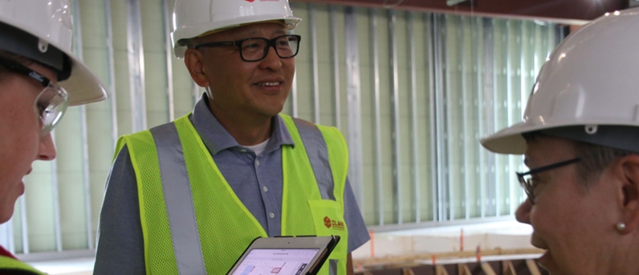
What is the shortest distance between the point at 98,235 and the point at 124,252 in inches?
5.7

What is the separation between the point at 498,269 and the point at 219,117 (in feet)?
20.4

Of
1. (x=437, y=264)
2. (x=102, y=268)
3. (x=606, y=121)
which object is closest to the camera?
(x=606, y=121)

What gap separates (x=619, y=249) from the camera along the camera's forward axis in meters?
1.40

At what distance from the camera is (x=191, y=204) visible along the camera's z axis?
92.4 inches

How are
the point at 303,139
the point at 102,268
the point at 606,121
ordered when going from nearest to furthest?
the point at 606,121 < the point at 102,268 < the point at 303,139

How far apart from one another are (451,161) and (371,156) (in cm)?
190

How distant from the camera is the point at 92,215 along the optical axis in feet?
34.3

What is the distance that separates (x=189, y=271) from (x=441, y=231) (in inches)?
400

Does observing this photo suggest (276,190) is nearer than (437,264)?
Yes

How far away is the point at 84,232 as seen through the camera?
1037 centimetres

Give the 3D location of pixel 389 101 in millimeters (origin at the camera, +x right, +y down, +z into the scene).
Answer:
(1395, -709, 12844)

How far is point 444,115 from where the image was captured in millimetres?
13400

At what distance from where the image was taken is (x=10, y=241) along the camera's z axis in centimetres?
980

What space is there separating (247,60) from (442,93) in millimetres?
11251

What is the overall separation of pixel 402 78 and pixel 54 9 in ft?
39.0

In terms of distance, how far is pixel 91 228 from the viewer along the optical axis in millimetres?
10415

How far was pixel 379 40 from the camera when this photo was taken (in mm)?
12658

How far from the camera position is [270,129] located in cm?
265

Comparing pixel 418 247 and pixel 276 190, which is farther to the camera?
pixel 418 247

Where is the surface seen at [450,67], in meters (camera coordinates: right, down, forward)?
(2.73, -1.46, 13.41)

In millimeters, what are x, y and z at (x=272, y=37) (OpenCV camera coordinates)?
(-183, -391, 2553)

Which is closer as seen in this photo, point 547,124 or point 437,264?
point 547,124
